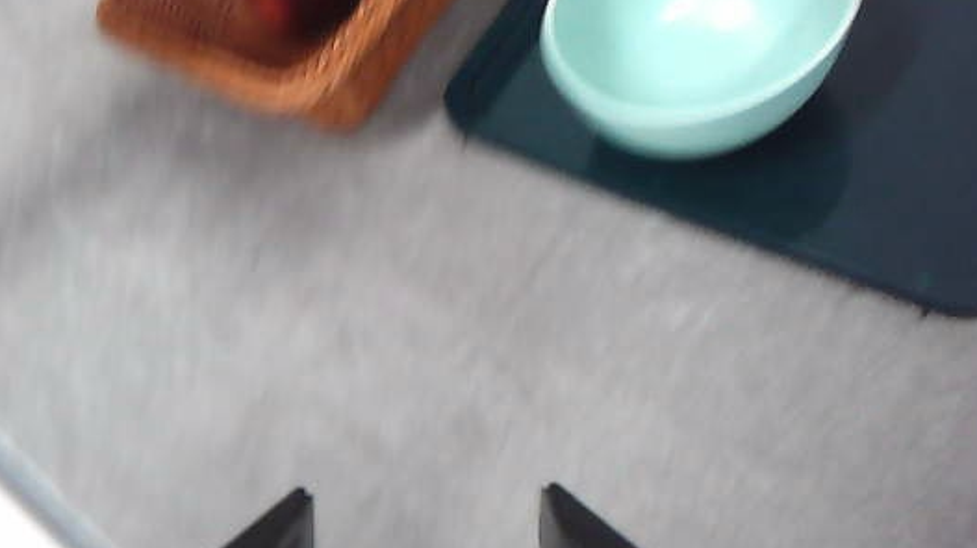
Which horizontal and vertical shift centers the end effector on the bowl @ (697, 19), in inches?
=> About 5.0 inches to the right and 2.3 inches up.
Am I, at my fingertips, closer than 20 inches to the dark tray @ (875, 187)? Reply YES or NO.
=> YES
